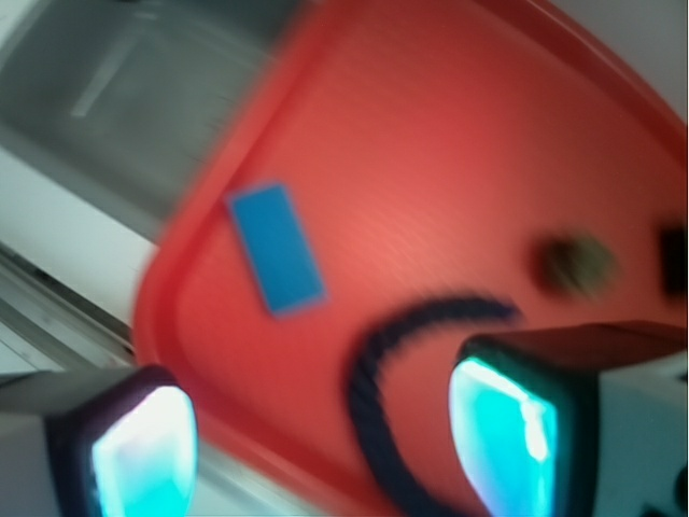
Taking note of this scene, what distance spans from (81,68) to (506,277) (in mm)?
290

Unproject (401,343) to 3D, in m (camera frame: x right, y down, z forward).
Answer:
(0.042, 0.045, 0.201)

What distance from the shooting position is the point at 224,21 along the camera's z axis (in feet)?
0.70

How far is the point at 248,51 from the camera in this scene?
21.3 cm

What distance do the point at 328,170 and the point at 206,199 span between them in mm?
71

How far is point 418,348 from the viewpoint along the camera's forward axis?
0.20 meters

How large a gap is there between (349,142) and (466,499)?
21.8 centimetres

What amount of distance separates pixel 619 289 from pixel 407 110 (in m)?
0.17

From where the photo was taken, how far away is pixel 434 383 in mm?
200

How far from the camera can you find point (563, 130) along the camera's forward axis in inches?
8.64

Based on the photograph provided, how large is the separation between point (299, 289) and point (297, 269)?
0.01 m

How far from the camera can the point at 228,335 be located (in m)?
0.20

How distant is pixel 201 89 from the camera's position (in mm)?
209

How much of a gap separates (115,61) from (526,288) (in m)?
0.29

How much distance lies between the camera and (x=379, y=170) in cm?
21.0

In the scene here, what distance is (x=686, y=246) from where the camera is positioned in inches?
8.56

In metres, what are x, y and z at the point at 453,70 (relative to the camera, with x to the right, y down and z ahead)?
(0.080, -0.122, 0.218)

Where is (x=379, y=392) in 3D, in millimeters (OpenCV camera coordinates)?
(29, 72, 198)
